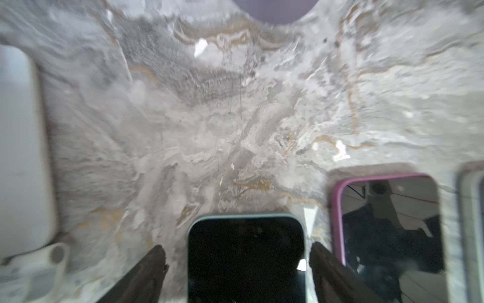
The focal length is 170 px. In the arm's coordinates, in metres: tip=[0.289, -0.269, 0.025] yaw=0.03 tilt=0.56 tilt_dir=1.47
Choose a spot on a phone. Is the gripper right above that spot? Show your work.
Phone: pixel (246, 264)
Going straight down, the gripper lands at: (234, 248)
Error right in the picture ≈ 0.007 m
Error up in the picture ≈ -0.009 m
Picture right, in the arm's axes = (cos(yaw), sin(yaw)) = (cos(0.03), sin(0.03)) = (1.000, 0.030)
Picture up, in the arm's axes = (-sin(yaw), cos(yaw)) = (-0.030, 1.000)
Move = error right × picture right + error up × picture up = 0.007 × (1.000, 0.030) + (-0.009) × (-0.030, 1.000) = (0.007, -0.009) m
New position = tip + move = (0.289, -0.269) + (0.007, -0.009) = (0.296, -0.278) m
Length of the move = √(0.007² + (-0.009)²) = 0.011 m
Lined up (within 0.02 m)? 0.011 < 0.02, so yes
